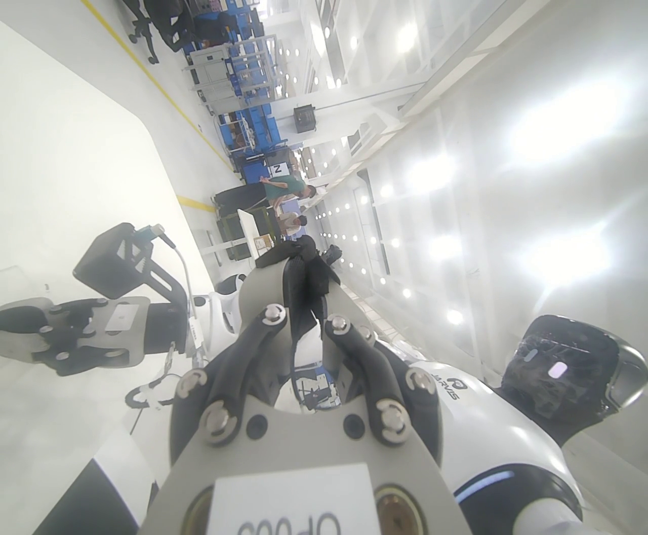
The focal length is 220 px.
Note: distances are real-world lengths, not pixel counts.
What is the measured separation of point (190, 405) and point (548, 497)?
0.56m

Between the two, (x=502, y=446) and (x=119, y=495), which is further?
(x=119, y=495)

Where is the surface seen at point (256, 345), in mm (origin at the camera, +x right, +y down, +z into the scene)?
(-21, 30, 84)

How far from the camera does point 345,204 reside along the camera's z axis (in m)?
7.58

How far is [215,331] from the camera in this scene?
0.26m

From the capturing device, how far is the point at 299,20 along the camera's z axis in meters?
5.03

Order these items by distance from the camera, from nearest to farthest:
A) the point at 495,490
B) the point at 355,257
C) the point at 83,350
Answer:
the point at 83,350
the point at 495,490
the point at 355,257

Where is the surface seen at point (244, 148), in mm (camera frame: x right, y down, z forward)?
(-1663, -2904, 5601)

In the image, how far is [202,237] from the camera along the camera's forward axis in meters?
2.60

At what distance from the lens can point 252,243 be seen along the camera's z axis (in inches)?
87.99

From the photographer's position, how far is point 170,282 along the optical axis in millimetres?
229

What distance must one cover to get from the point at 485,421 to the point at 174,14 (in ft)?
14.25

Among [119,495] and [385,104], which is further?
[385,104]

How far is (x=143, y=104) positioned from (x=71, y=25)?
0.67 metres

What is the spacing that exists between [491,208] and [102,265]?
15.926 feet

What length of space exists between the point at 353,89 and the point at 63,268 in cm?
674.0

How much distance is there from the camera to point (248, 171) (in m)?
5.78

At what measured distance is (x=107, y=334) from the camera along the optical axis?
8.50 inches

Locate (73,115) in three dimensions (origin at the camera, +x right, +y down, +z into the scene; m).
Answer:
(-0.448, -0.282, 0.423)

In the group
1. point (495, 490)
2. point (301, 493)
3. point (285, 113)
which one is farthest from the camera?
point (285, 113)

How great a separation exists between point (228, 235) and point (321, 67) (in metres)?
5.14

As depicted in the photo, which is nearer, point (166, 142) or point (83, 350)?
point (83, 350)

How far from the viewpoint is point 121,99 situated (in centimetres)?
189.5
